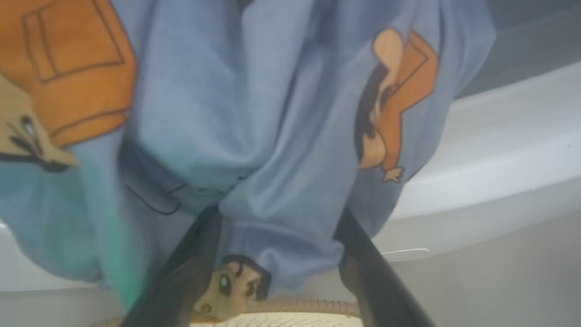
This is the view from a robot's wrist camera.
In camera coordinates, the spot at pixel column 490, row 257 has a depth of 43.1 cm.
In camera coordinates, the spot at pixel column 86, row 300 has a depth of 29.0 cm.
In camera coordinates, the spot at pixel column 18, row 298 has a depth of 27.5 cm.
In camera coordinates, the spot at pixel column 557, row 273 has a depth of 44.6 cm.
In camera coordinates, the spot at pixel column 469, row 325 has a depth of 36.9 cm.
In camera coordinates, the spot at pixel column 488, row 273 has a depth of 41.6 cm.
